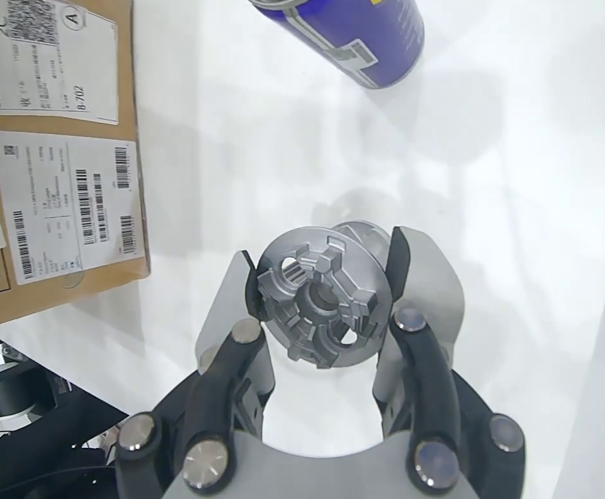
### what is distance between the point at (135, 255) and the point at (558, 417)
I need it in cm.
It's about 32.9 cm.

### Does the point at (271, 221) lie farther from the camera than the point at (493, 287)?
yep

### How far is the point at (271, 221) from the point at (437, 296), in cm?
I'd say 14.7 cm.

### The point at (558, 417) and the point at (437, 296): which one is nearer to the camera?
The point at (437, 296).

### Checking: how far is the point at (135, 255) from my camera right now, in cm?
That's 29.0 cm.

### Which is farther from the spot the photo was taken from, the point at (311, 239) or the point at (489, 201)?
the point at (489, 201)

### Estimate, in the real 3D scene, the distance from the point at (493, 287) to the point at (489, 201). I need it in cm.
I'd say 4.7 cm.

